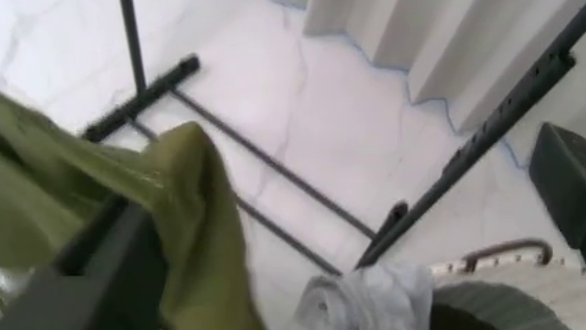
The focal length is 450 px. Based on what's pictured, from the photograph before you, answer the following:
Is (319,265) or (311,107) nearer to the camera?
(319,265)

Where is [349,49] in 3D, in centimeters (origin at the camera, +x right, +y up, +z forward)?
(19.4, 39.0, 147.0)

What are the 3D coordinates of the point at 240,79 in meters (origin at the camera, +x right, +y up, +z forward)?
(-0.151, 0.253, 1.327)

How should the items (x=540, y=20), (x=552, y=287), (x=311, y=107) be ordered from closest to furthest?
1. (x=552, y=287)
2. (x=540, y=20)
3. (x=311, y=107)

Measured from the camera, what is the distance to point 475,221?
1224 millimetres

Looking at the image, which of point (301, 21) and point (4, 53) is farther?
point (301, 21)

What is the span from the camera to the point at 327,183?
120.0 centimetres

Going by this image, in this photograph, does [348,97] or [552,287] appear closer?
[552,287]

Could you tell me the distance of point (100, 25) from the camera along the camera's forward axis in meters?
1.339

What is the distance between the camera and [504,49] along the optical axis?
43.69 inches

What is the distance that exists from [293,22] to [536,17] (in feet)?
2.529

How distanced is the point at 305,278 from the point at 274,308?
0.100m

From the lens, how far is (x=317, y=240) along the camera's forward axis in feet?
3.657

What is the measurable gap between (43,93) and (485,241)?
4.067 ft

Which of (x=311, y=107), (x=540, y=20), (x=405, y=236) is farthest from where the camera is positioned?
(x=311, y=107)

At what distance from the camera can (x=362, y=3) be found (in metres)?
1.333

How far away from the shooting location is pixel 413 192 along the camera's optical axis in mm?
1234

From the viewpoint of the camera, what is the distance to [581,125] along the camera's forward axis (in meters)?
1.132

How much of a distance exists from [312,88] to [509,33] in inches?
22.67

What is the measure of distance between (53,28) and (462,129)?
4.044 feet

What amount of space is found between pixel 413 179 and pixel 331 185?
9.73 inches

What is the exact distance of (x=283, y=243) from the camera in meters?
1.096

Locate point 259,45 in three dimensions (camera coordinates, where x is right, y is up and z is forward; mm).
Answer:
(-101, 381, 1411)
